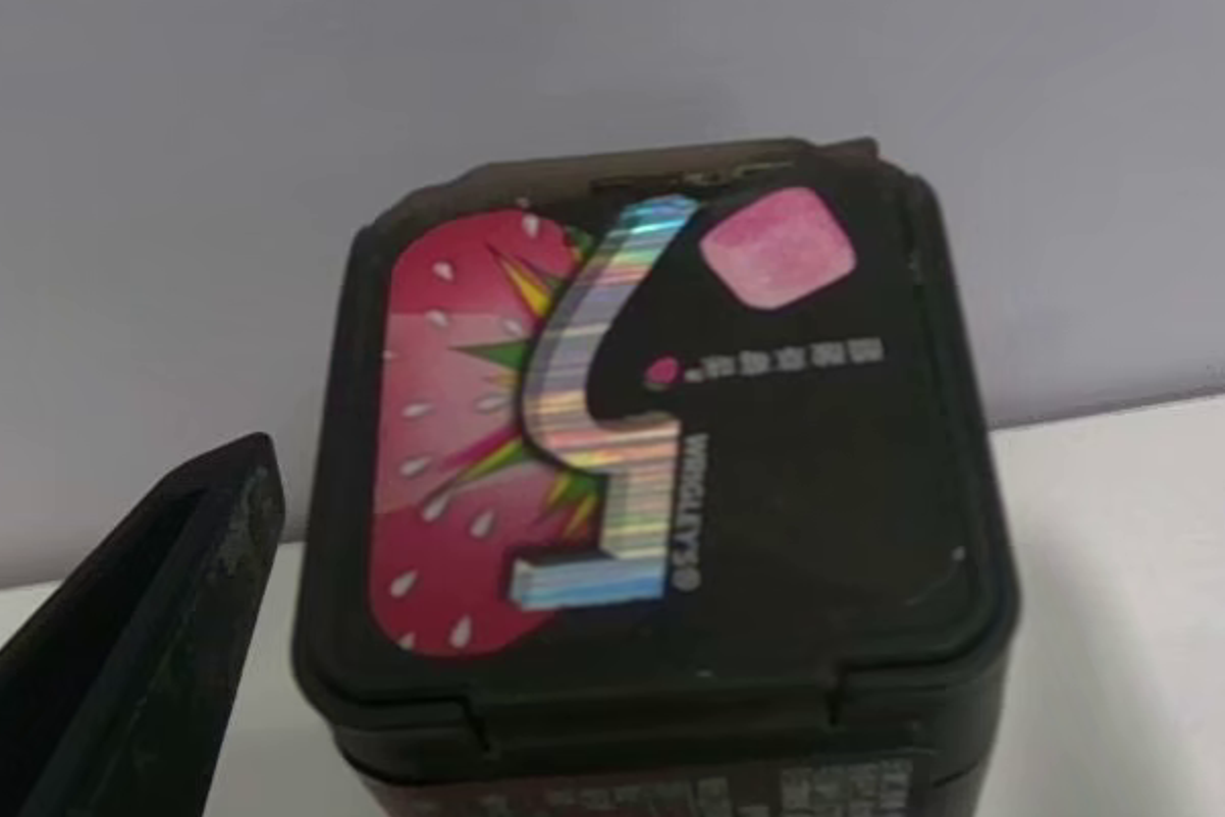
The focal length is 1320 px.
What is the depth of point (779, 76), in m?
0.130
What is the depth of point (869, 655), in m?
0.072
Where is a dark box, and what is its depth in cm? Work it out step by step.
Position in the image: (657, 585)
Edge pixels: (301, 604), (1011, 566)
Span in the image = √((1011 - 301)² + (604 - 566)²) = 711 px
True span ≈ 4.1 cm
Depth = focal length × true span / span in the image = 1320 × 4.1 / 711 = 7.6 cm
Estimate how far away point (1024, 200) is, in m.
0.149
